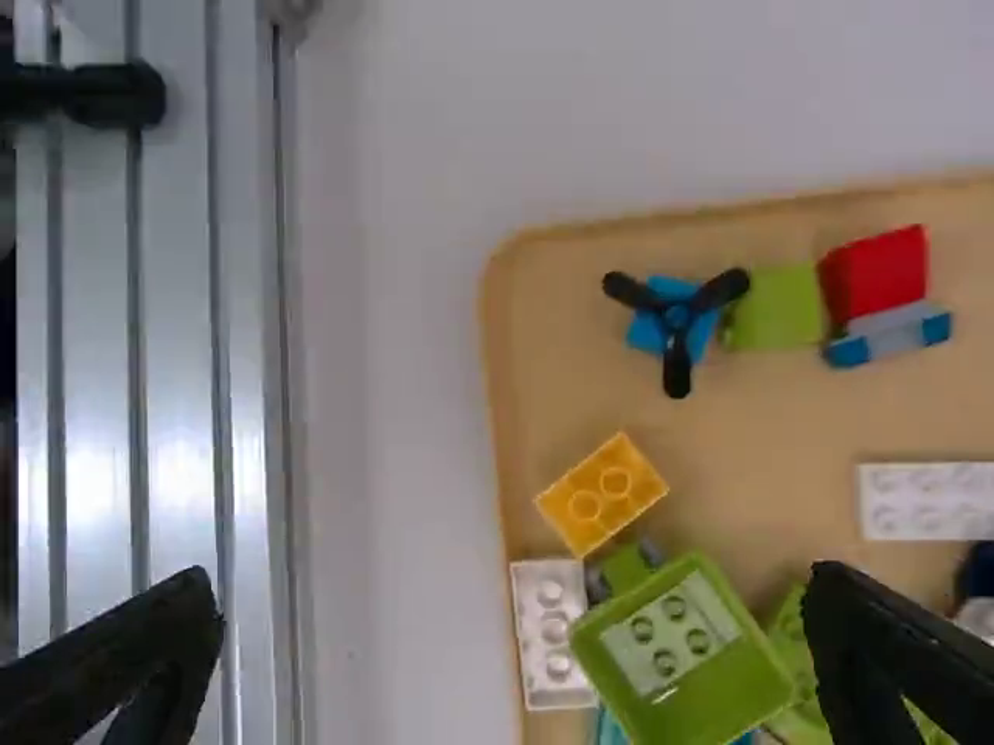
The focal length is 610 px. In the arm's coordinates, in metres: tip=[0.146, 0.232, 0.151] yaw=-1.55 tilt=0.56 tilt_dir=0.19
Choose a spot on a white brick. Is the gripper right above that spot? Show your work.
White brick: pixel (552, 629)
Going straight down, the gripper lands at: (554, 492)
Offset right in the image ≈ -0.002 m
Offset up in the image ≈ -0.062 m
Image right, in the arm's axes = (cos(yaw), sin(yaw)) = (cos(-1.55), sin(-1.55)) = (0.021, -1.000)
Image up, in the arm's axes = (-sin(yaw), cos(yaw)) = (1.000, 0.021)
Move = offset right * image right + offset up * image up = -0.002 * (0.021, -1.000) + (-0.062) * (1.000, 0.021) = (-0.062, 0.001) m
Target = tip + move = (0.146, 0.232) + (-0.062, 0.001) = (0.084, 0.233) m
Distance to move = sqrt((-0.062)^2 + 0.001^2) = 0.062 m
Lined up (within 0.02 m)? 0.062 >= 0.02, so no
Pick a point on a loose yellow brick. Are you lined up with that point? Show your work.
Loose yellow brick: pixel (604, 494)
Going straight down, the gripper lands at: (554, 492)
Offset right in the image ≈ 0.022 m
Offset up in the image ≈ -0.001 m
Image right, in the arm's axes = (cos(yaw), sin(yaw)) = (cos(-1.55), sin(-1.55)) = (0.021, -1.000)
Image up, in the arm's axes = (-sin(yaw), cos(yaw)) = (1.000, 0.021)
Move = offset right * image right + offset up * image up = 0.022 * (0.021, -1.000) + (-0.001) * (1.000, 0.021) = (-0.001, -0.022) m
Target = tip + move = (0.146, 0.232) + (-0.001, -0.022) = (0.145, 0.210) m
Distance to move = sqrt((-0.001)^2 + (-0.022)^2) = 0.022 m
Lined up (within 0.02 m)? 0.022 >= 0.02, so no
